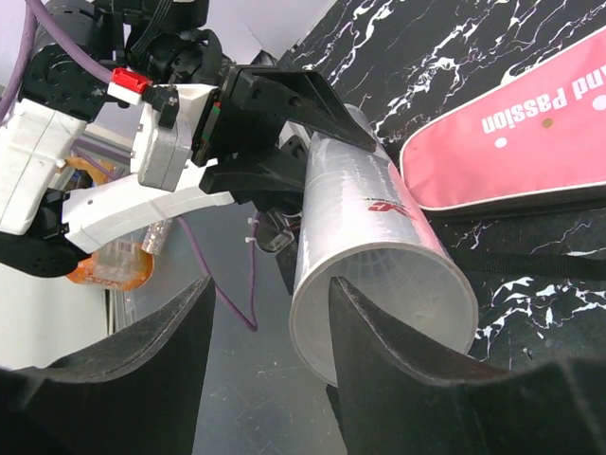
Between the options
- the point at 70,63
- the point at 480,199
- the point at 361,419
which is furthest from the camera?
the point at 480,199

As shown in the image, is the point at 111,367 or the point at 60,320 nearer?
the point at 111,367

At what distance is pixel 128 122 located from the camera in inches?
27.49

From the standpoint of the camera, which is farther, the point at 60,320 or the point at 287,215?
the point at 60,320

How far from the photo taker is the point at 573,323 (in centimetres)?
32.8

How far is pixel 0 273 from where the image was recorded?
2126 millimetres

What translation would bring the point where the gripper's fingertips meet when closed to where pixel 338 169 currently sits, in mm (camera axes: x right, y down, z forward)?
(33, -56, 100)

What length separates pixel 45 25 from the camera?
0.892 feet

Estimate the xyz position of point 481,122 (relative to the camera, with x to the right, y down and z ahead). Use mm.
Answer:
(170, -100, 403)

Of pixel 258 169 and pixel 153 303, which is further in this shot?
pixel 153 303

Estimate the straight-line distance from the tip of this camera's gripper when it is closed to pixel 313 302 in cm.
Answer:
2.5

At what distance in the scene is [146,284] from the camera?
2.609ft

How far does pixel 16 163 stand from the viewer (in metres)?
0.345

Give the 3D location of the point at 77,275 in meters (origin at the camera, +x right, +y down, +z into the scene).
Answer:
(-0.402, 0.085, 0.699)

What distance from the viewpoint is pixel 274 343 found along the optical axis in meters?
0.530

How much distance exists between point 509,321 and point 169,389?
0.344 meters

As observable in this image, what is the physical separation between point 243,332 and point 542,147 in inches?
16.44

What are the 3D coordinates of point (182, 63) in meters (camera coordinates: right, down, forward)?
(-0.093, -0.126, 0.310)

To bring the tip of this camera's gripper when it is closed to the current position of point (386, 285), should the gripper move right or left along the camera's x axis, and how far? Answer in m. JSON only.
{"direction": "right", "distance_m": 0.051}

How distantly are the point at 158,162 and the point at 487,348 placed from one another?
0.310 metres

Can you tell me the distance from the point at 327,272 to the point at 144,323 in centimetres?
9.3

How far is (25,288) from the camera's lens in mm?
2182

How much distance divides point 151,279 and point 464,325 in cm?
72.8

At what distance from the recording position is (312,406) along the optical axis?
465 millimetres

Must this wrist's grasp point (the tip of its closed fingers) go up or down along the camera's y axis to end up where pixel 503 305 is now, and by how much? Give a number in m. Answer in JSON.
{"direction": "down", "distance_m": 0.046}

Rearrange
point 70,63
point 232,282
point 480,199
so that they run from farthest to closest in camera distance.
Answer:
point 232,282
point 480,199
point 70,63

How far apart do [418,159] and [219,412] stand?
0.428 m
